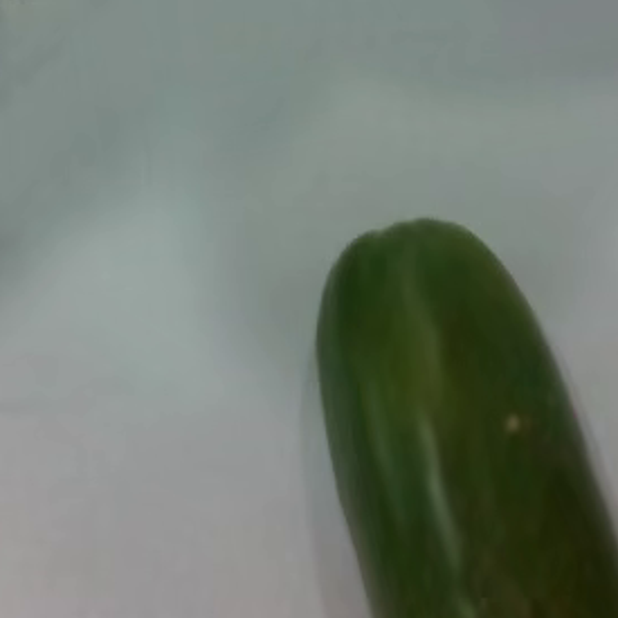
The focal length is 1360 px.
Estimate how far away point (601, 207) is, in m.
0.275
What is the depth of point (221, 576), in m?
0.256
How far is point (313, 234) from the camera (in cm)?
27.2
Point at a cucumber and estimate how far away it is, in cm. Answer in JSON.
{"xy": [491, 562], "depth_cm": 20.8}
